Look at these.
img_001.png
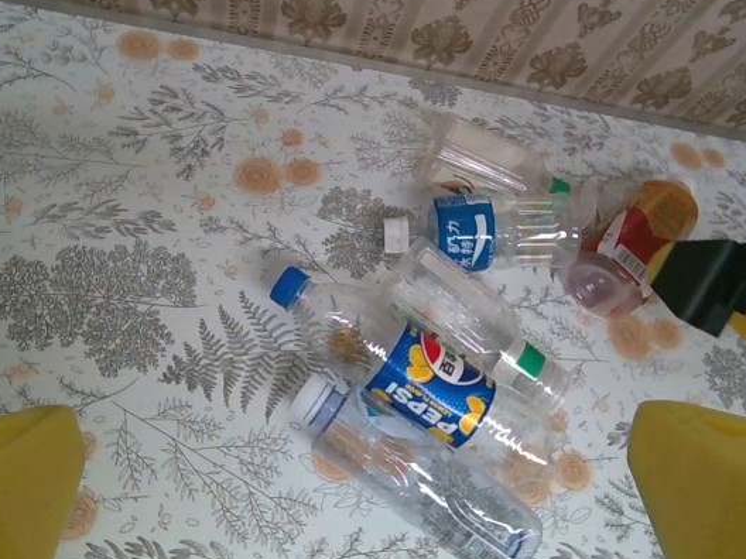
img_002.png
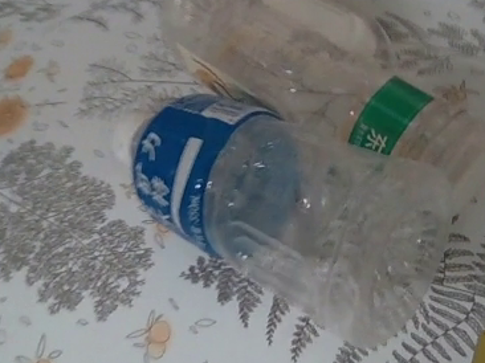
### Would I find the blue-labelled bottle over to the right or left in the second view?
right

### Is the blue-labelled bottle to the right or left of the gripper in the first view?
right

